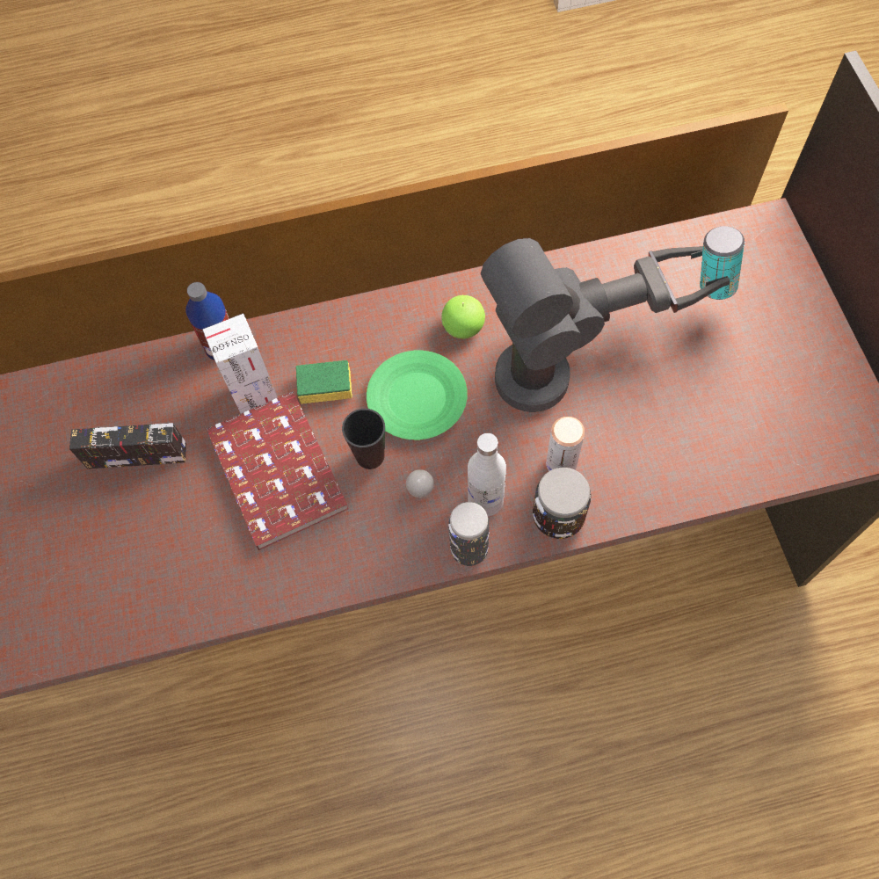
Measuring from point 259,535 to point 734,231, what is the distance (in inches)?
36.87

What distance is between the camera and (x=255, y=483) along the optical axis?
164.6 centimetres

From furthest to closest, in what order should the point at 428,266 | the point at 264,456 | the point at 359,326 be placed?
the point at 428,266
the point at 359,326
the point at 264,456

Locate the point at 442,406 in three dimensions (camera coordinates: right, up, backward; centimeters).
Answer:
(0.5, 5.8, -171.6)

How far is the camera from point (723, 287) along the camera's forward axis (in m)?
1.670

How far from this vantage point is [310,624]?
2.268 metres

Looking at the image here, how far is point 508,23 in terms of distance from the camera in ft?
10.057

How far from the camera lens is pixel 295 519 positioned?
5.302 feet

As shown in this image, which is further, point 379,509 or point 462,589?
point 462,589

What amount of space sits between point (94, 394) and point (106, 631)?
0.442 metres

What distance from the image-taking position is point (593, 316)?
161.5 centimetres

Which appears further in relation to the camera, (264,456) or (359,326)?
(359,326)

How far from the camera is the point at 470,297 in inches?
68.49

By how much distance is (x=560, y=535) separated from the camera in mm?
1589

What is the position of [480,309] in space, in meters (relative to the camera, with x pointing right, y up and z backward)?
(0.073, 0.231, -1.732)

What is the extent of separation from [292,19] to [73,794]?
92.67 inches

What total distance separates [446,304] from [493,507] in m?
0.391
